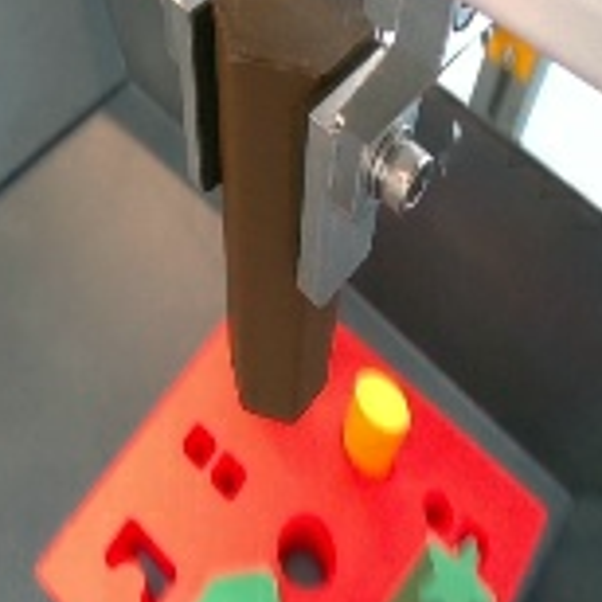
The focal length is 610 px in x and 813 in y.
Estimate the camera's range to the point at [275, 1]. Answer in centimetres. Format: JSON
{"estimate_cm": 12.5}
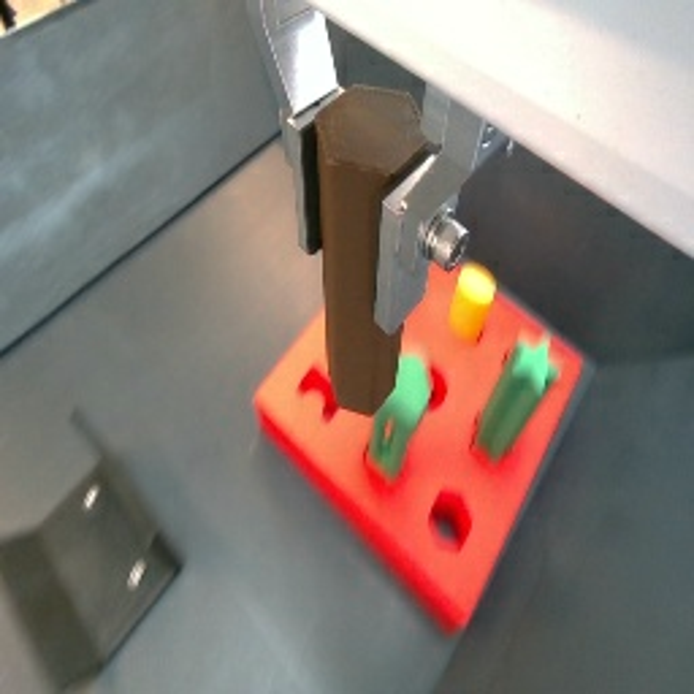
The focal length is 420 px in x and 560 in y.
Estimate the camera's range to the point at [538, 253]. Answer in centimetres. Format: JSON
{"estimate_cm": 46.7}
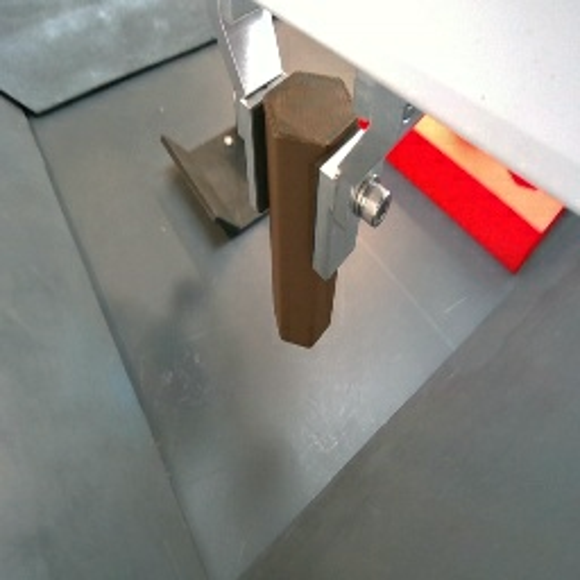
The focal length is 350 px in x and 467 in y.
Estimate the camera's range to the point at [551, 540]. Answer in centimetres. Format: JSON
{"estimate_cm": 15.8}
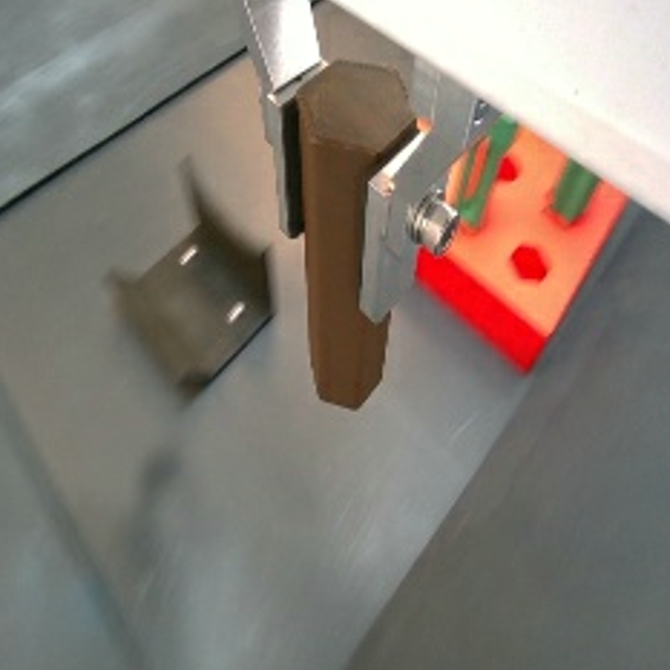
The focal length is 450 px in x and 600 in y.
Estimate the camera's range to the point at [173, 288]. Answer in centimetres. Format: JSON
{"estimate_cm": 43.6}
